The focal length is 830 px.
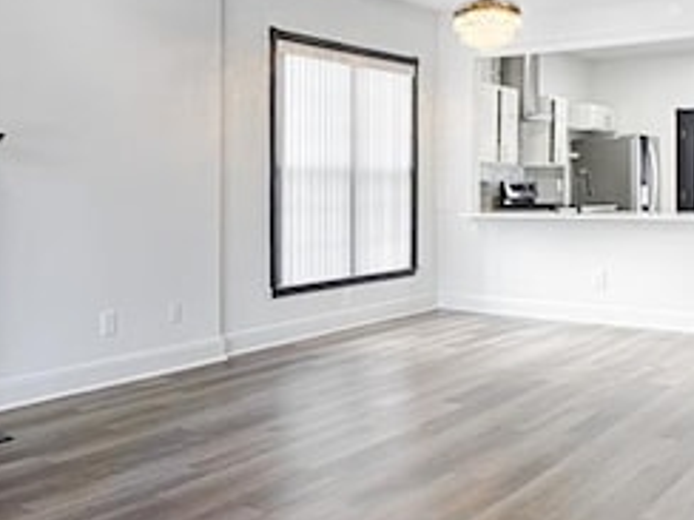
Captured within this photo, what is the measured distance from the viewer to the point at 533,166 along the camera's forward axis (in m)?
8.35

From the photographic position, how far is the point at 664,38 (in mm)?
6546

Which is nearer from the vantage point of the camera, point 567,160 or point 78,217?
point 78,217

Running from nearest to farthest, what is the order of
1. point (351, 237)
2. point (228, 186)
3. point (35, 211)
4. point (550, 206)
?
point (35, 211) < point (228, 186) < point (351, 237) < point (550, 206)

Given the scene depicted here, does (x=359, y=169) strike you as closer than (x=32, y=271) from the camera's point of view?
No

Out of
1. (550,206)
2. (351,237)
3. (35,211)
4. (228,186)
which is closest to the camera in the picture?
(35,211)

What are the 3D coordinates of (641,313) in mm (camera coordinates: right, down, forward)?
(2327, 408, 6660)

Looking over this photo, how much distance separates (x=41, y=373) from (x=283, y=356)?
165cm

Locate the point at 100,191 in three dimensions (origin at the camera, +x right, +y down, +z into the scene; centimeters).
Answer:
(-138, -39, 467)

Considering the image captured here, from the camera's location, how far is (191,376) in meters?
5.02

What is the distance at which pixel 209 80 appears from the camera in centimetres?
528

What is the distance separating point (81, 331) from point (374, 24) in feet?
11.8

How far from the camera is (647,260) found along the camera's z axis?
6.62m

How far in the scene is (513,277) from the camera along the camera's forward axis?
7.35 meters

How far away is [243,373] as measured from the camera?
16.7ft

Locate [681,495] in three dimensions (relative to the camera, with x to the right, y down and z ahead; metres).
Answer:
(1.21, 0.85, 3.11)

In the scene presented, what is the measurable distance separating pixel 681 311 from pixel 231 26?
4.00m

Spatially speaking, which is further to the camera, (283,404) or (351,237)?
(351,237)

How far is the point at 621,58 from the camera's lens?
9966mm

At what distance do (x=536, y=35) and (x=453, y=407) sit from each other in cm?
402

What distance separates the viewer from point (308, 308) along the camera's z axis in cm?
629

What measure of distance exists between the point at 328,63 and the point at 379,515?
415 centimetres

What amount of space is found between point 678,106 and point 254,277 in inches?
249
